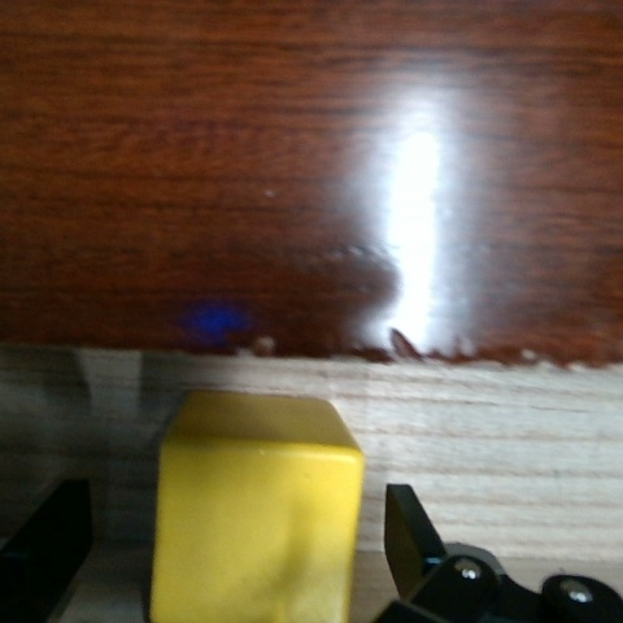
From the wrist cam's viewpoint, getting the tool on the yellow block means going up.
